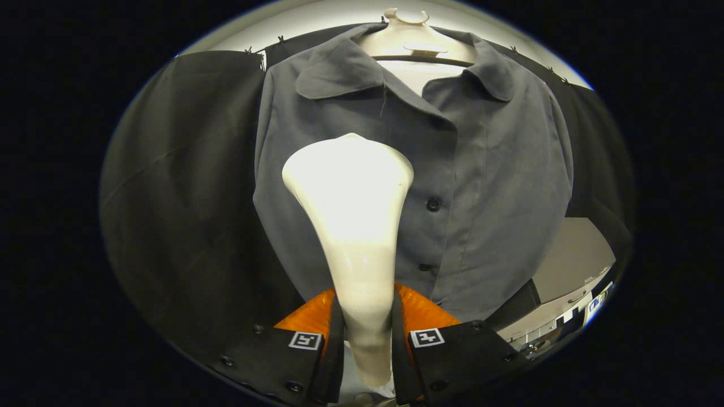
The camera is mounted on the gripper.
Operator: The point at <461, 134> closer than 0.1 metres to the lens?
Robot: no
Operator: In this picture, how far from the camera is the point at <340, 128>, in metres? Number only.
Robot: 0.186
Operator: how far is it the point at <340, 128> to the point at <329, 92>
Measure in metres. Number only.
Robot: 0.053
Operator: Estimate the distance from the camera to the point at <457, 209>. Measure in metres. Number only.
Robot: 0.209
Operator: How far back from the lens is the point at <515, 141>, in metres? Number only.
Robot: 0.166
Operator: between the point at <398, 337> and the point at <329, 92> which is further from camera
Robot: point at <329, 92>
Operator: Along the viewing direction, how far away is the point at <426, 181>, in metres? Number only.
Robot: 0.202
